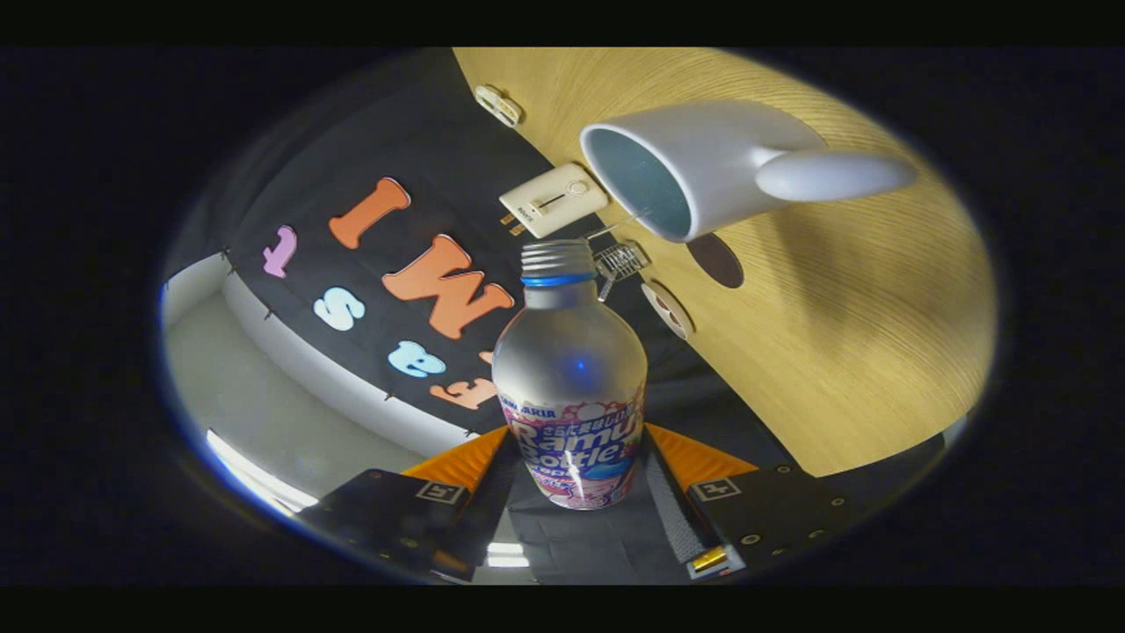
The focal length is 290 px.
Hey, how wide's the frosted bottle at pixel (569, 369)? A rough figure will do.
around 0.06m
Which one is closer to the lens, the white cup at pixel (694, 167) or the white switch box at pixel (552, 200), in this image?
the white cup
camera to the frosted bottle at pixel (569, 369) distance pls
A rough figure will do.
around 0.10m
